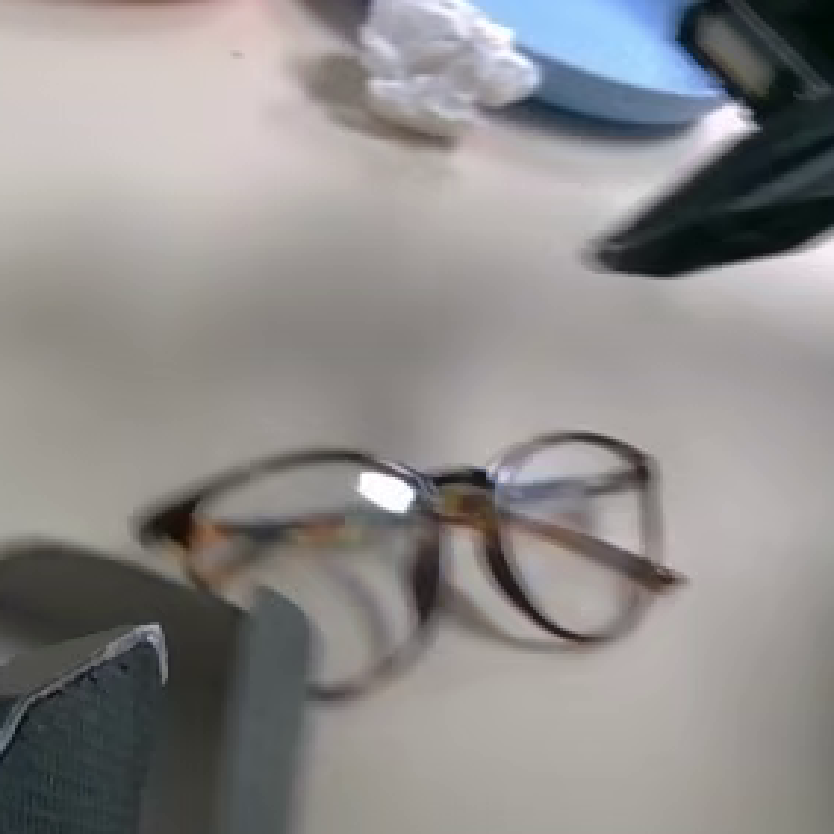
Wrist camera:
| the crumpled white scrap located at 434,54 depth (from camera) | 0.39m. |
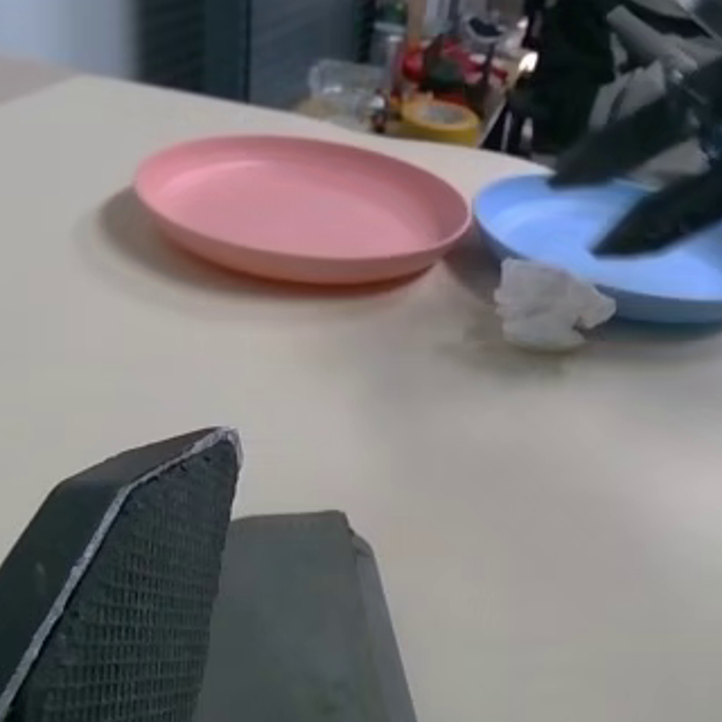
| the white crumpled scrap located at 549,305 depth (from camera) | 0.45m. |
